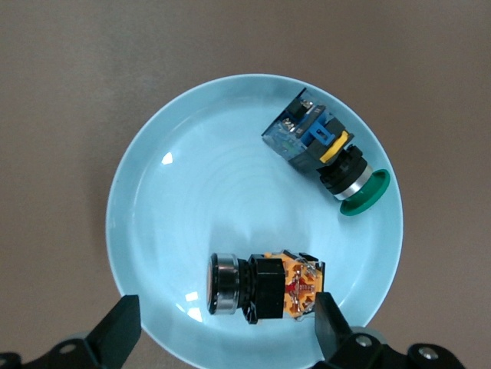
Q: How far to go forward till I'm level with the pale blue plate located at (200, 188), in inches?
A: 1.3 inches.
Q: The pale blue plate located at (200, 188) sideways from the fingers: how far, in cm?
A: Left by 2.0 centimetres.
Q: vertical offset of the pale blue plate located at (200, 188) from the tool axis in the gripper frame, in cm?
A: Up by 5.9 centimetres.
